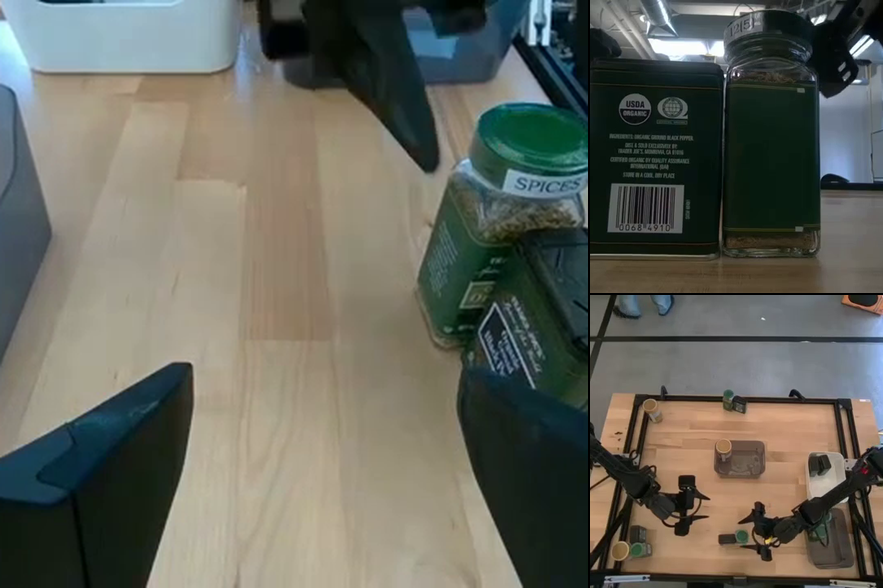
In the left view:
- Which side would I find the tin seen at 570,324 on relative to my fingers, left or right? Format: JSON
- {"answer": "right"}
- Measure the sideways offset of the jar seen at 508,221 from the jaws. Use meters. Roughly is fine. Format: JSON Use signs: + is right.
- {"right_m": 0.08}
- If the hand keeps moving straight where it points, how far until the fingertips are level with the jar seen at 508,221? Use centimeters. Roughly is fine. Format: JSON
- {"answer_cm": 10}
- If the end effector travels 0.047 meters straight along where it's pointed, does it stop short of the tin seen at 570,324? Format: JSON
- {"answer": true}
